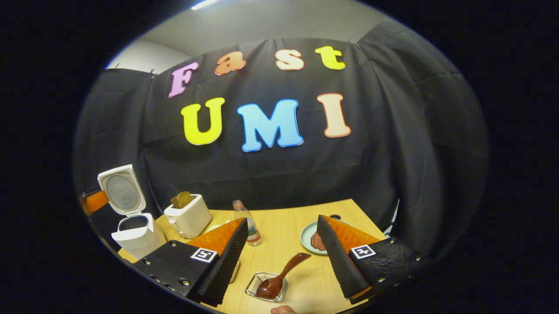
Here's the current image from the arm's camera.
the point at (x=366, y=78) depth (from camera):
27 inches
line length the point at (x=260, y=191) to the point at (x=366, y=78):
45 inches
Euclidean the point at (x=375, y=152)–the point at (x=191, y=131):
46 inches
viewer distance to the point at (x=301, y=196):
31 inches
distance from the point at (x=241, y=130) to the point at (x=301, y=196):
22 inches
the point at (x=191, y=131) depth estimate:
29 inches
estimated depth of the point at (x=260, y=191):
31 inches
